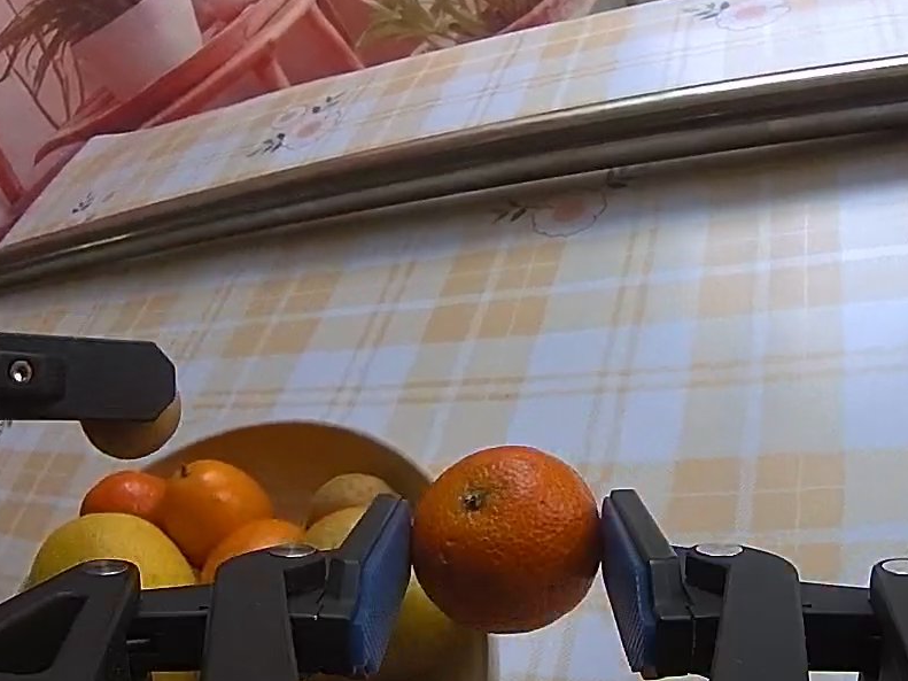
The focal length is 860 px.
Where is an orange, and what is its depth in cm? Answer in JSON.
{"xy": [503, 532], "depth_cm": 12.5}
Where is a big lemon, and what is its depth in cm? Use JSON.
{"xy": [95, 538], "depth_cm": 22.2}
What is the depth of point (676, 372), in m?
0.27
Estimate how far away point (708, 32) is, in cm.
41.5
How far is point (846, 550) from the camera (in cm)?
20.0
